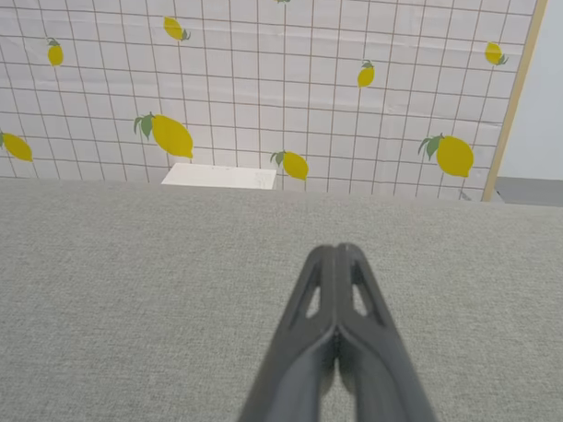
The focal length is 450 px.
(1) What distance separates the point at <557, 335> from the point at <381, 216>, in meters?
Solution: 0.176
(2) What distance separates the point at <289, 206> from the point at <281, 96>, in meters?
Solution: 0.512
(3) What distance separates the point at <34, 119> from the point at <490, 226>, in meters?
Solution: 0.921
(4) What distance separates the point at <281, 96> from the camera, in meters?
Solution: 0.878
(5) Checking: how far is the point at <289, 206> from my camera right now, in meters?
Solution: 0.416
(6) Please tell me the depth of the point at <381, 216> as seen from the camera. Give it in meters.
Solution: 0.402
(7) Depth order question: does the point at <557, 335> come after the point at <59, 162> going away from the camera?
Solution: no
